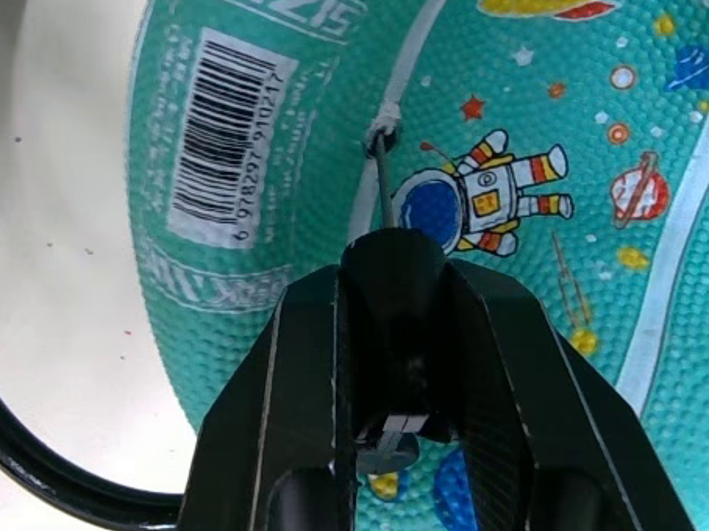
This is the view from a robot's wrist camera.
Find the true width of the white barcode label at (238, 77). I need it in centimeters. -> Maybe 1.4 cm.
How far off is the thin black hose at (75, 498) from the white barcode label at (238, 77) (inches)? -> ~3.2 in
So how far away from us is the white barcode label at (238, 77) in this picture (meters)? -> 0.095 m or so.
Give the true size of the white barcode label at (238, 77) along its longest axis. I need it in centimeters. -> That's around 3.2 cm.
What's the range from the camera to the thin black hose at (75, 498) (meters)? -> The depth is 0.110 m.
